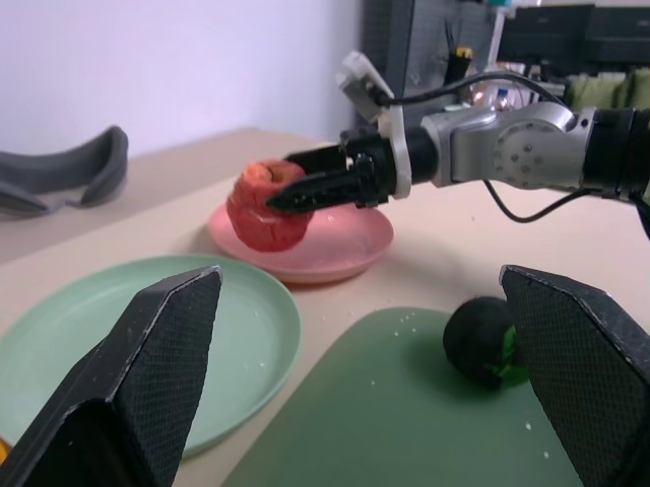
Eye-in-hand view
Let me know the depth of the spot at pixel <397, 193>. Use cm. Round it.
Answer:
33 cm
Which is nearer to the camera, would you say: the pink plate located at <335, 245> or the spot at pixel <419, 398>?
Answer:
the spot at pixel <419, 398>
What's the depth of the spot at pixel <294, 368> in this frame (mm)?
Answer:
272 mm
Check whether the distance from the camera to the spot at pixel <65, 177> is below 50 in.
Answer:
yes
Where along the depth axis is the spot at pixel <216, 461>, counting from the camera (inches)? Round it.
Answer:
8 in
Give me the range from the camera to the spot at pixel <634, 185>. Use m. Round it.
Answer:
0.28 m
